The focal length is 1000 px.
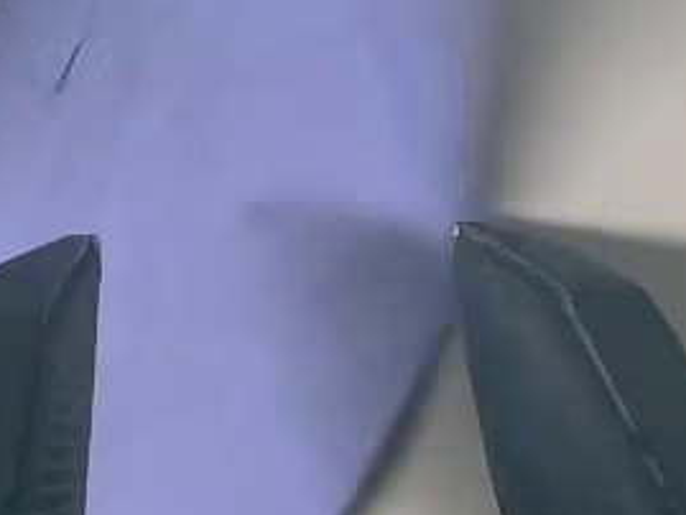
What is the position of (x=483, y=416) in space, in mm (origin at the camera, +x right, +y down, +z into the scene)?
(12, 14, 93)

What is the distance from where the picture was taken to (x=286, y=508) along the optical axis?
0.116 meters

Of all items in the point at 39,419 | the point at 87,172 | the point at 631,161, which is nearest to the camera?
the point at 39,419

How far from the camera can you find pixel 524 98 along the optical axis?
109mm

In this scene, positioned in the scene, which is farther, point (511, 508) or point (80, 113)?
point (80, 113)

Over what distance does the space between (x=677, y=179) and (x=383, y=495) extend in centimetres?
4.5

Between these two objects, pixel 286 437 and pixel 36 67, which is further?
pixel 36 67

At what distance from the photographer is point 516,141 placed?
0.109 meters

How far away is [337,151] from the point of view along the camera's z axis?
0.380 ft

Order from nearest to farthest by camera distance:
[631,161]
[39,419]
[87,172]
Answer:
[39,419], [631,161], [87,172]

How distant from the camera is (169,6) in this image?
0.450 ft

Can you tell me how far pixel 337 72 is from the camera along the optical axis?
0.118 metres

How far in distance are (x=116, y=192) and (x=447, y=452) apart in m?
0.060

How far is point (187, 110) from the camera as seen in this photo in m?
0.132

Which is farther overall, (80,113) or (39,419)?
(80,113)

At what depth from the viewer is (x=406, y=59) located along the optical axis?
4.48 inches

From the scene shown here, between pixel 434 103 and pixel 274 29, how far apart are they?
0.084 feet

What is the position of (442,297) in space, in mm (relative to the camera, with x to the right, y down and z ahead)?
(9, 4, 97)

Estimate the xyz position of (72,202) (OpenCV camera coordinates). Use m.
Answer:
(-0.040, -0.008, 0.145)

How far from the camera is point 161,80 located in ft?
0.446

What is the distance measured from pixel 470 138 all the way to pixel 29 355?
0.192 feet

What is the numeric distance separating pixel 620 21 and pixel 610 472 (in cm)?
5.3
